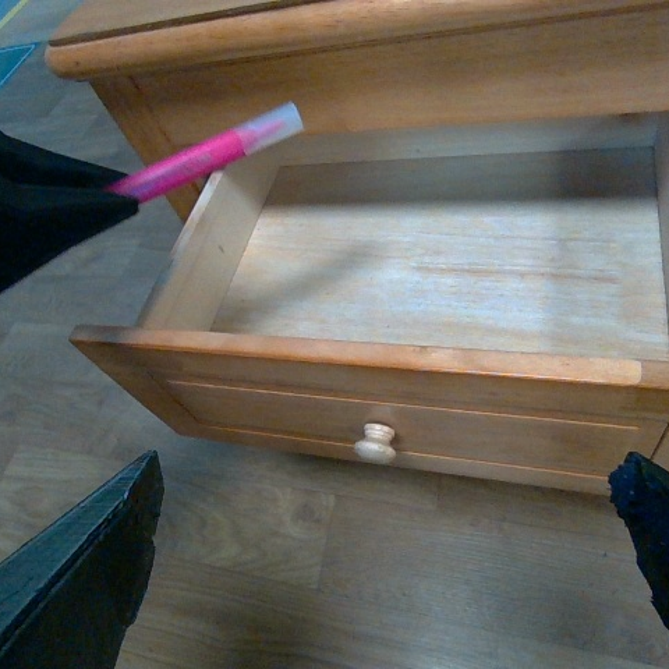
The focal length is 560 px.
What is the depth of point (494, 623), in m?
0.548
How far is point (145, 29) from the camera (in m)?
0.341
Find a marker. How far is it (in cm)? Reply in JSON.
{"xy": [208, 154], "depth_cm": 29.2}
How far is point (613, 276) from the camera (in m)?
0.374
